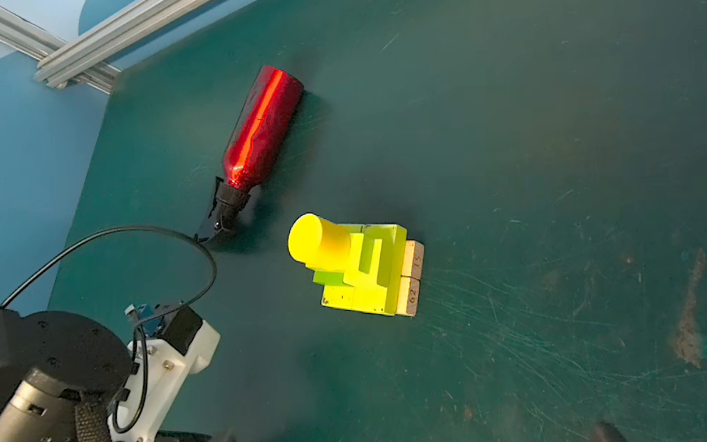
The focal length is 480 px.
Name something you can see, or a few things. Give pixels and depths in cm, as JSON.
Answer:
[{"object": "yellow cylinder", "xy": [317, 239], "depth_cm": 32.0}]

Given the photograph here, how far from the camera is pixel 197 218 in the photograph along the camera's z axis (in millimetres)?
567

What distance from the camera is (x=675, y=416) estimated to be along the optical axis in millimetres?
243

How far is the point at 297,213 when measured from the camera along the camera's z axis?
465 mm

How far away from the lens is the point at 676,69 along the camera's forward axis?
28.0 centimetres

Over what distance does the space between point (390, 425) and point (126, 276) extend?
1.382 feet

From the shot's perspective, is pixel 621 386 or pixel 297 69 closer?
pixel 621 386

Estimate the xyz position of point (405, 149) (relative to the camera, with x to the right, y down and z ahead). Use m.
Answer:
(0.046, -0.058, 0.401)

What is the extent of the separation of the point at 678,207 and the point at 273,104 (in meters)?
0.36

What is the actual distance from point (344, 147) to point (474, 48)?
0.14 metres

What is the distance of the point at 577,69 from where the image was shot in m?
0.32

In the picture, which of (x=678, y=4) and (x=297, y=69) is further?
(x=297, y=69)

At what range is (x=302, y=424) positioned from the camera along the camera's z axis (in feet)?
1.30

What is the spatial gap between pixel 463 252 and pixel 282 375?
0.19 meters

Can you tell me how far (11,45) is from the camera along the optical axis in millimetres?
759

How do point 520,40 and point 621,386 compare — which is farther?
point 520,40

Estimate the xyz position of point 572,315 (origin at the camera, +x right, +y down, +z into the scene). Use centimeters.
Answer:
(13.5, 5.3, 28.7)

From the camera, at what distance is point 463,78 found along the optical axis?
38.3 cm
